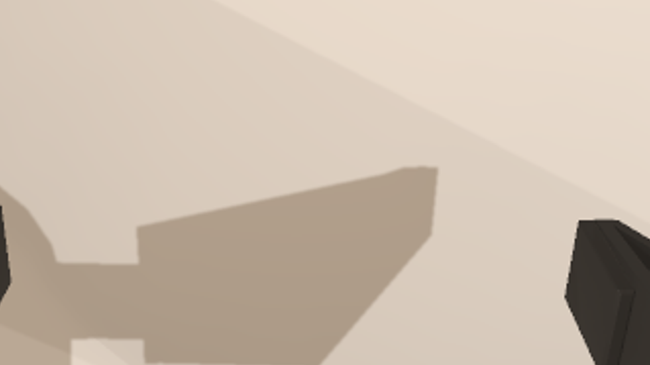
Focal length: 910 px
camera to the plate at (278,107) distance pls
approx. 0.161 m
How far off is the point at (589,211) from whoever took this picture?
approx. 0.173 m
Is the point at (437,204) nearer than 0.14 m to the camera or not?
no
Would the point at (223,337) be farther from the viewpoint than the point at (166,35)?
yes
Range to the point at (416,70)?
approx. 0.159 m
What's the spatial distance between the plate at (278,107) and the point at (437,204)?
approx. 0.036 m
